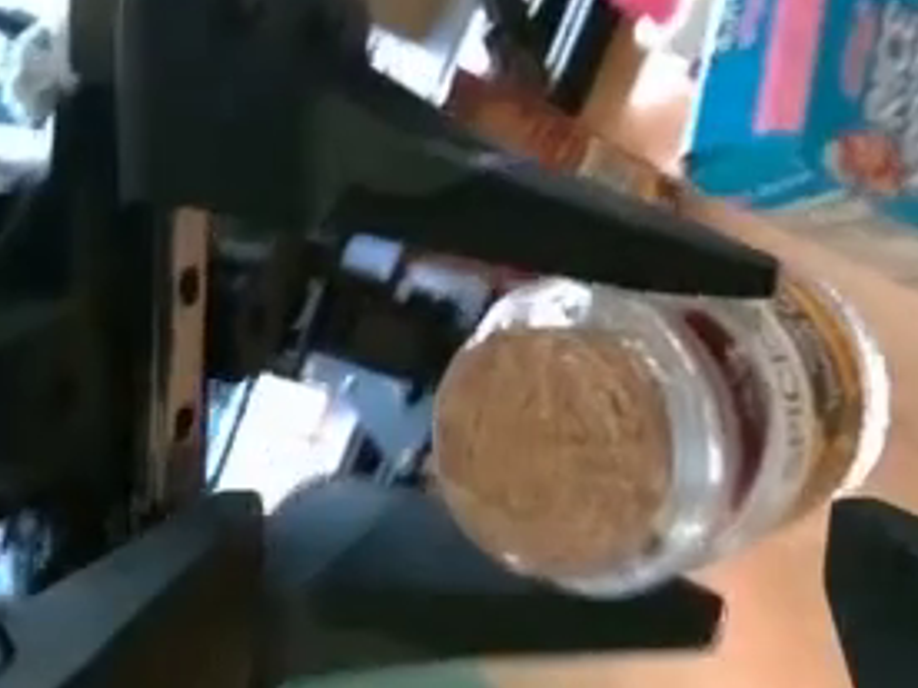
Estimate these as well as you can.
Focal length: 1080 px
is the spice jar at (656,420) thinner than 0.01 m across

no

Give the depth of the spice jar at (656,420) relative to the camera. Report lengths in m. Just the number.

0.120

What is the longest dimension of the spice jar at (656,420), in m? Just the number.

0.061

